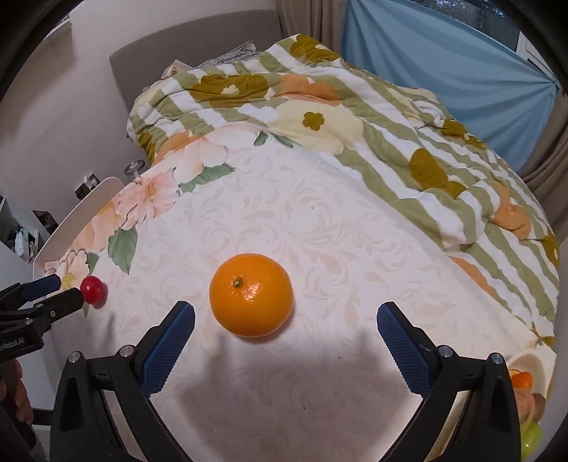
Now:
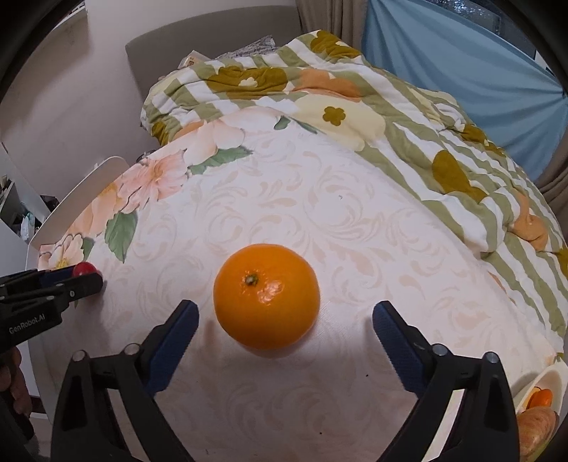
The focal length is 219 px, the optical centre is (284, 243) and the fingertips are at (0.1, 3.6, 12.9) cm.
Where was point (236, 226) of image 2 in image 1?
[224, 238]
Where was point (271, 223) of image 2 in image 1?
[253, 233]
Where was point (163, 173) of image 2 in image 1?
[156, 191]
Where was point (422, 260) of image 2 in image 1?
[386, 258]
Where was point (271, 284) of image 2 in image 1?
[252, 285]
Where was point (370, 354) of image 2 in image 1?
[342, 339]
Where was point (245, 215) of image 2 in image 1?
[231, 228]
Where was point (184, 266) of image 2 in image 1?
[183, 275]
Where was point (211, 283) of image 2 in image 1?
[207, 288]
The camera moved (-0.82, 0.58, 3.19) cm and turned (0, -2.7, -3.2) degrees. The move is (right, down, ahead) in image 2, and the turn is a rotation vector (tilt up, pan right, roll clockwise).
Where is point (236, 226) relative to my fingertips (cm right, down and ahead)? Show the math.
In image 1: (224, 238)
Lens distortion: small
Corrected for the turn = (224, 238) rotated by (0, 2.7, 3.2) degrees = (235, 235)
Shift in y = 235 - 226 = 9 px, too small to triangulate
Estimated depth ≈ 17.1 cm
Right of the camera ≈ -3.9 cm
Down from the camera ≈ -1.4 cm
Offset = (right, down, depth) - fingertips = (-3.9, -1.4, 17.1) - (0.1, 3.6, 12.9) = (-4.0, -5.0, 4.2) cm
Between the fingers? no
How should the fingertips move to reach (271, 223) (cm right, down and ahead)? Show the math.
In image 1: (253, 233)
Lens distortion: small
Corrected for the turn = (253, 233) rotated by (0, 2.7, 3.2) degrees = (264, 232)
Shift in y = 232 - 223 = 9 px, too small to triangulate
Estimated depth ≈ 17.1 cm
Right of the camera = (x - centre x) · depth / focal length = (271 - 284) · 17.1 / 219 = -1.0 cm
Down from the camera = (y - centre y) · depth / focal length = (223 - 243) · 17.1 / 219 = -1.6 cm
Offset = (right, down, depth) - fingertips = (-1.0, -1.6, 17.1) - (0.1, 3.6, 12.9) = (-1.1, -5.2, 4.2) cm
Between the fingers? no
